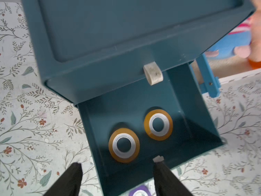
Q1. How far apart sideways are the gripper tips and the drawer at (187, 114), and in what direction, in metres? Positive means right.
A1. 0.129

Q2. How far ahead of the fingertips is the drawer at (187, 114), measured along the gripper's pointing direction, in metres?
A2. 0.126

